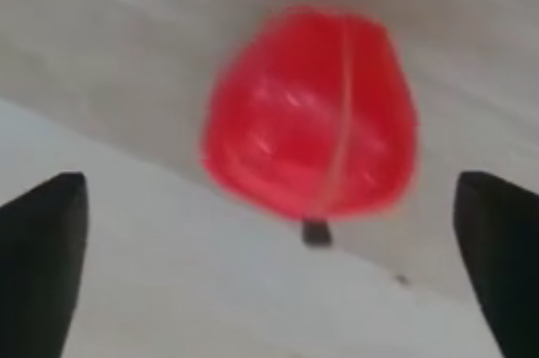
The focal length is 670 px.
**How wide is the red toy fruit near (309, 143), so I know how far to open the claw in m? A rough figure will do.**
Approximately 0.05 metres.

**Along the viewing direction, how far away is the red toy fruit near (309, 143) in m? A rough figure will do.**
Estimated at 0.17 metres.

